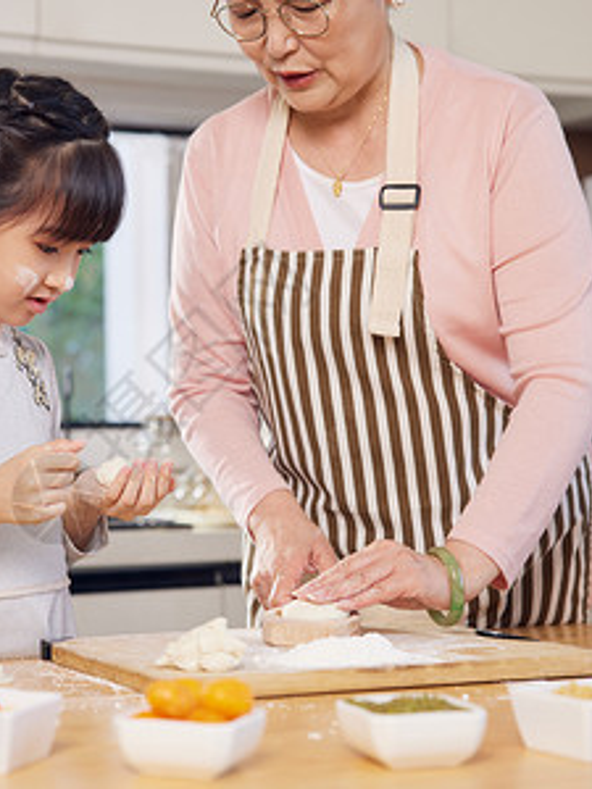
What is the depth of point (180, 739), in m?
0.954
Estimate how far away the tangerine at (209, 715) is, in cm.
97.3
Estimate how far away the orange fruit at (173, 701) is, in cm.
97.6
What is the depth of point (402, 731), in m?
0.981
